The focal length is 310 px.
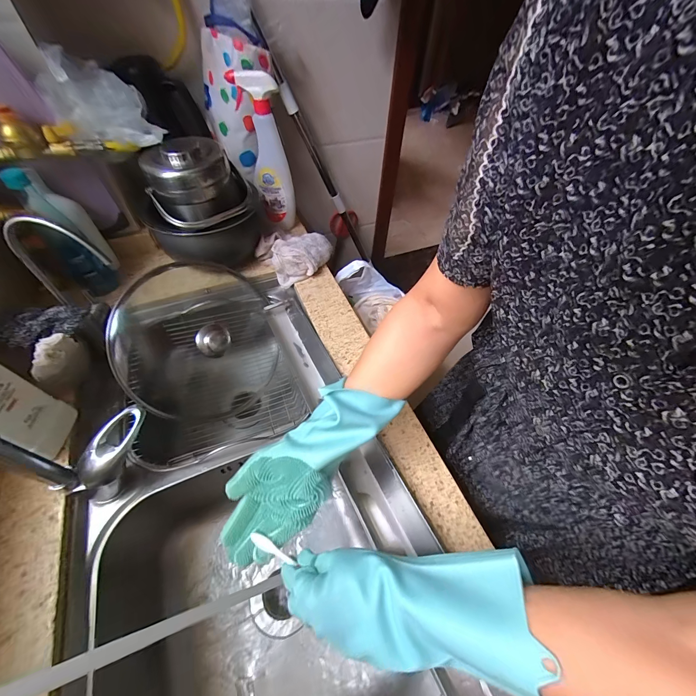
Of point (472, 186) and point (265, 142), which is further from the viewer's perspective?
point (265, 142)

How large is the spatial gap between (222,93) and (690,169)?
83.4 cm

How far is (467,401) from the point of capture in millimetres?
438

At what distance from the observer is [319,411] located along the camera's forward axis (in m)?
0.378

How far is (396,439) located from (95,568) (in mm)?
445

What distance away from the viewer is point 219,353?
0.589 metres

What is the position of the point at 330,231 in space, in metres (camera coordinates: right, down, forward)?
(-0.070, -0.466, 1.229)

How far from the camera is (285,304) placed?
0.659 m

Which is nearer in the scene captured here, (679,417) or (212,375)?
(679,417)

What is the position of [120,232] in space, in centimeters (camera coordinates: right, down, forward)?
(-50.7, -25.8, 68.8)

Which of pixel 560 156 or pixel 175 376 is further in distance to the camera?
pixel 175 376

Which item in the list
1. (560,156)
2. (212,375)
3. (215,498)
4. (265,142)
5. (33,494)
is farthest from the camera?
(212,375)

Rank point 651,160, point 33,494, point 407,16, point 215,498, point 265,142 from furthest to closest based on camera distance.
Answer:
1. point 407,16
2. point 265,142
3. point 215,498
4. point 33,494
5. point 651,160

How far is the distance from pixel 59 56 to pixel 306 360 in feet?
1.924

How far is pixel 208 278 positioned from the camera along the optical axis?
666 mm

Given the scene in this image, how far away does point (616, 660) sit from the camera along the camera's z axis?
0.620 feet

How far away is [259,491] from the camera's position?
1.237 feet

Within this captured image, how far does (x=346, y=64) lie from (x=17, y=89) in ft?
2.259

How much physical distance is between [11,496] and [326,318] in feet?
1.727

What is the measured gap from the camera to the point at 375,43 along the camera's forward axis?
31.69 inches

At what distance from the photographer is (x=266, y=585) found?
14.62 inches

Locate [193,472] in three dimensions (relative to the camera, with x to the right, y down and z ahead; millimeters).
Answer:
(-238, 191, 475)

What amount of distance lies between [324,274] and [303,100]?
49.3 cm
